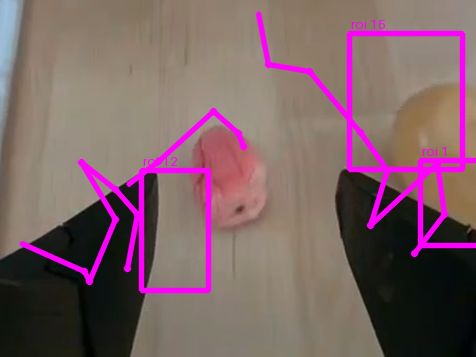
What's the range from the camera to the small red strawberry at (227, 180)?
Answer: 5.7 inches
